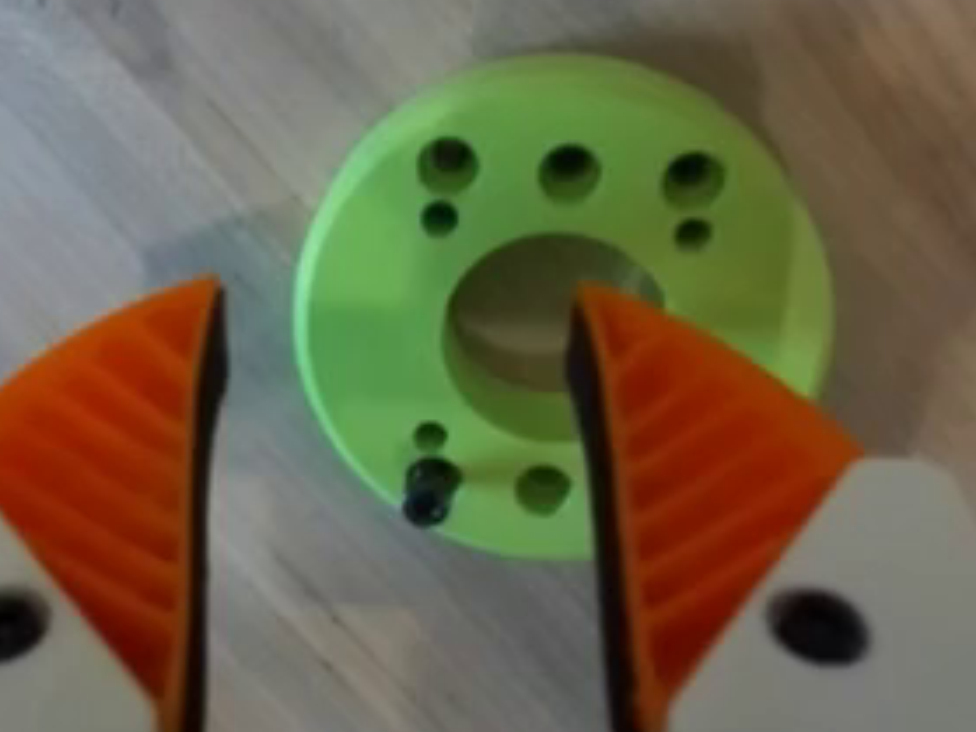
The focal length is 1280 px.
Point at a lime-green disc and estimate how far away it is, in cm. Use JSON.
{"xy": [557, 169], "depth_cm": 21.1}
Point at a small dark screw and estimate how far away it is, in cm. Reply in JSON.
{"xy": [435, 478], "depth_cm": 22.8}
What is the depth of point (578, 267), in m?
0.23
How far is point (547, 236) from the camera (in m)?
0.23
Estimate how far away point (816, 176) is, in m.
0.22
